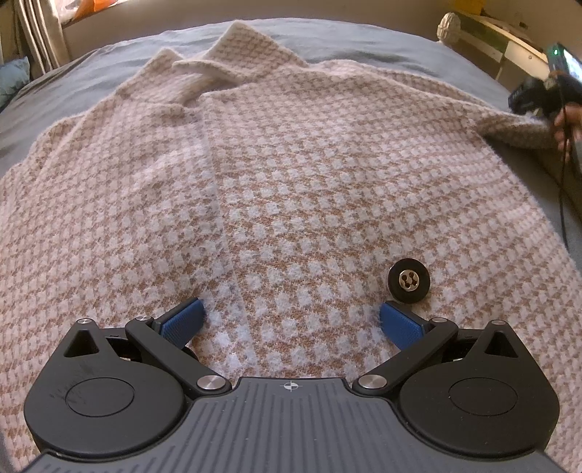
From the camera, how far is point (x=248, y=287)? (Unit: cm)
about 13.8 cm

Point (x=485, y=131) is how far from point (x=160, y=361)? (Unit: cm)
about 35.1 cm

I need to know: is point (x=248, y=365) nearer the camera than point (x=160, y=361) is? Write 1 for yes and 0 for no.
0

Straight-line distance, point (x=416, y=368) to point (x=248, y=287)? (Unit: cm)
about 9.2 cm

